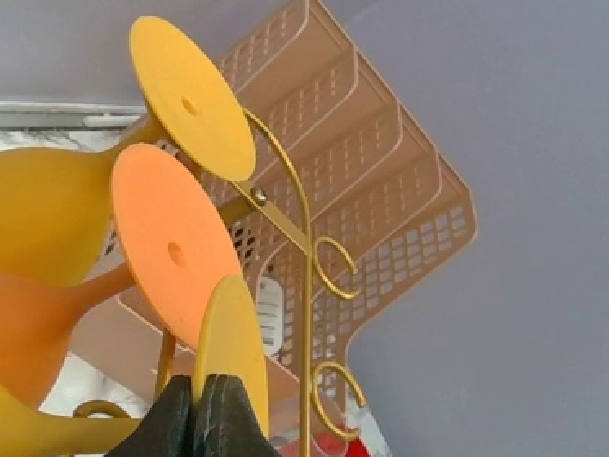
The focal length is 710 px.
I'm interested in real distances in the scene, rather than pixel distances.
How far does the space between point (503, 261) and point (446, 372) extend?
17.9 cm

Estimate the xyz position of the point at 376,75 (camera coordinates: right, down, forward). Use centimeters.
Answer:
(7.3, -15.9, 77.5)

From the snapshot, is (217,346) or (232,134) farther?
(232,134)

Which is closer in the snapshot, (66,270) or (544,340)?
(66,270)

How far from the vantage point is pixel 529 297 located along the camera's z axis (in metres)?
0.96

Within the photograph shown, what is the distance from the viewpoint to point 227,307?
164 millimetres

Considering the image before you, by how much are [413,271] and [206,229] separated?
62.1 centimetres

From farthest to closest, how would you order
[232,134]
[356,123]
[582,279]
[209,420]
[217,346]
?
[582,279], [356,123], [232,134], [217,346], [209,420]

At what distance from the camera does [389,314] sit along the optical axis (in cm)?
104.3

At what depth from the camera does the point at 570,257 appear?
3.079 feet

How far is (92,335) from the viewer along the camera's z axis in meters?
0.60

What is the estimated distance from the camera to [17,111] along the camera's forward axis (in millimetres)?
709

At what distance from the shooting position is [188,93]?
0.29 metres

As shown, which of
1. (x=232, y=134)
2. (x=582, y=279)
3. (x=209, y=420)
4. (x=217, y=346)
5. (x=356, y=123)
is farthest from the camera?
(x=582, y=279)

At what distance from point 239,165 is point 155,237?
0.260 feet

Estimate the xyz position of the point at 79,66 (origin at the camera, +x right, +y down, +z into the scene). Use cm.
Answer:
(-23.4, -16.7, 72.9)

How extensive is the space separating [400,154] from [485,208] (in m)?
0.20

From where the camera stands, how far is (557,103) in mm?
927

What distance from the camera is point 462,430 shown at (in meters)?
1.02

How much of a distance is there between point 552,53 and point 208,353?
877 mm

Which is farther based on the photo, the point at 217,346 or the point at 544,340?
the point at 544,340

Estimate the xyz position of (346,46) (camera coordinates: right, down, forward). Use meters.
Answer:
(0.041, -0.185, 0.756)

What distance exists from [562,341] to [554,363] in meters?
0.03
